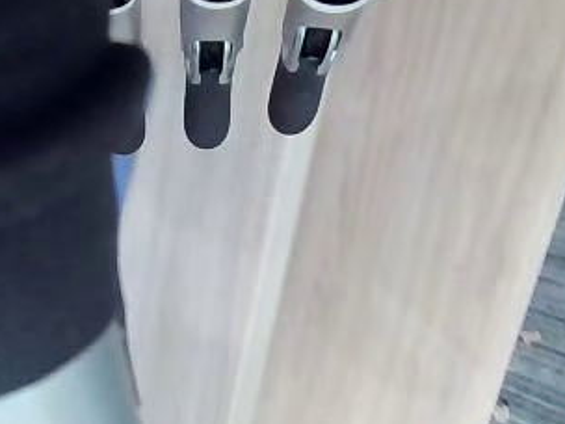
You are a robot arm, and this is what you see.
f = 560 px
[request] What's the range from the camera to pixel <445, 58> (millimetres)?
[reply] 564mm
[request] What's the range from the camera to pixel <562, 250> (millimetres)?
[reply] 587mm
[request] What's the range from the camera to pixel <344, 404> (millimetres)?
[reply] 632mm
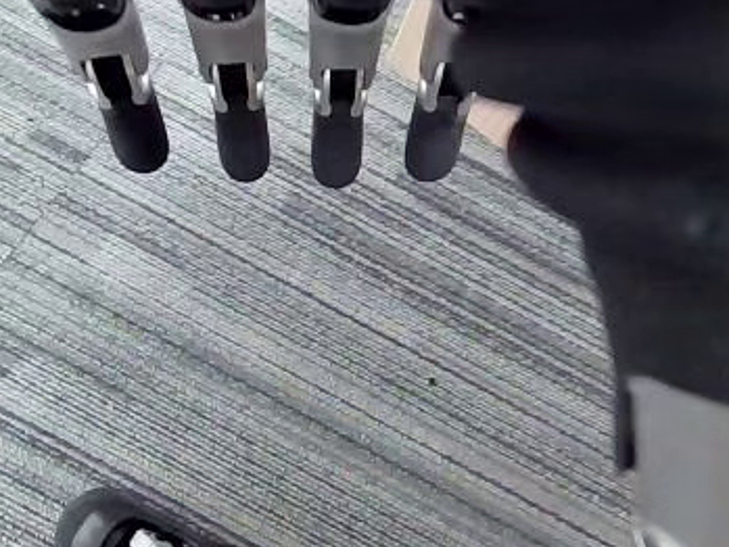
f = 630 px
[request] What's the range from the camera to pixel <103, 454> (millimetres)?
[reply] 418mm
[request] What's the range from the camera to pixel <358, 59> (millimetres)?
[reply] 140mm
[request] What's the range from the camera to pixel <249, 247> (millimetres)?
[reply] 493mm
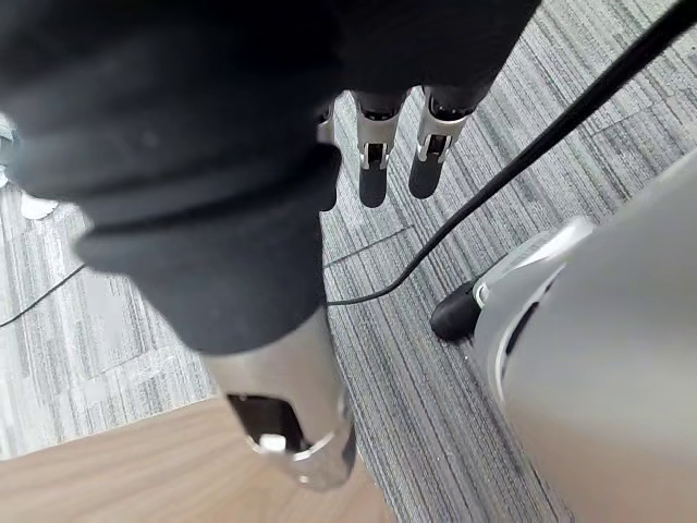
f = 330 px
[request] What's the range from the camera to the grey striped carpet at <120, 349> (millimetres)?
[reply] 759mm
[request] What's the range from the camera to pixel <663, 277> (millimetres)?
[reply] 92mm
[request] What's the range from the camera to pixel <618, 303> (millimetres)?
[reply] 103mm
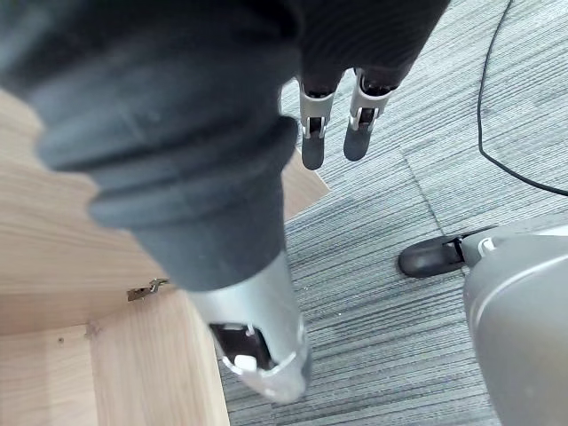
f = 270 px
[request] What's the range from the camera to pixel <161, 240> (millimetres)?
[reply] 68mm
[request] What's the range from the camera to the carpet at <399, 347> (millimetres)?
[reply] 525mm
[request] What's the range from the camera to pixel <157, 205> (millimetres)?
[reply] 60mm
